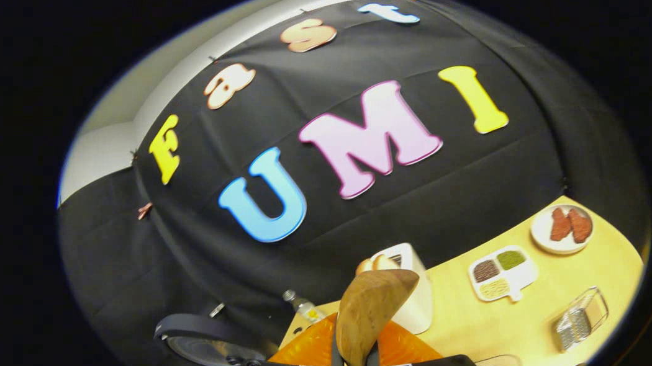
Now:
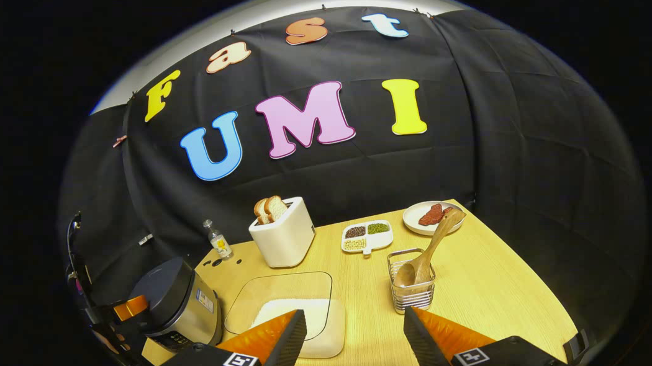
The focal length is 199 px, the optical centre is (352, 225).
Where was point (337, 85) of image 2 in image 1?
[393, 85]
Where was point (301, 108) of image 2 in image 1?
[361, 124]
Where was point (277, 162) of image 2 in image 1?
[354, 202]
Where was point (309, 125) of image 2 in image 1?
[381, 144]
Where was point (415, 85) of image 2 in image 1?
[472, 71]
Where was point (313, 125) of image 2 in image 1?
[385, 143]
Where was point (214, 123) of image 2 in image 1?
[252, 169]
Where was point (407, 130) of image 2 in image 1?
[490, 126]
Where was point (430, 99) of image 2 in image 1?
[493, 85]
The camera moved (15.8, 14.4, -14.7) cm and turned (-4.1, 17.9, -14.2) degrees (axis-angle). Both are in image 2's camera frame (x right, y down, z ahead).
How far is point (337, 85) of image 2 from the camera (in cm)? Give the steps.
Match in image 1: (393, 85)
Lens distortion: too large to triangulate
Depth by eye ≈ 60.8 cm
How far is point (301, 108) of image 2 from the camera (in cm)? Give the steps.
Match in image 1: (361, 124)
Lens distortion: too large to triangulate
Depth by eye ≈ 63.0 cm
